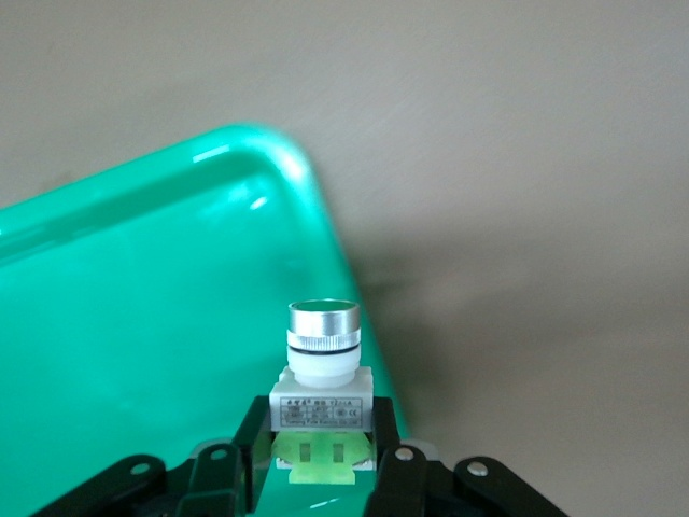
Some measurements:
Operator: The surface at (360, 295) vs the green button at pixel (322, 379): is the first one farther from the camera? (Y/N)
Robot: Y.
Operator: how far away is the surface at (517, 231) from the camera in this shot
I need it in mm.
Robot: Roughly 248 mm.
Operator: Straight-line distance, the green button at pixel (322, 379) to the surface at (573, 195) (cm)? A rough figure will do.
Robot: Roughly 19 cm.
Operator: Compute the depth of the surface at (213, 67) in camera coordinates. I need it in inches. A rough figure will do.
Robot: Roughly 9 in.
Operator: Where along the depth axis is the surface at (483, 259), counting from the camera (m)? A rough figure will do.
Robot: Roughly 0.25 m.
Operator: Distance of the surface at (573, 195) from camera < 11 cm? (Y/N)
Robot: N.
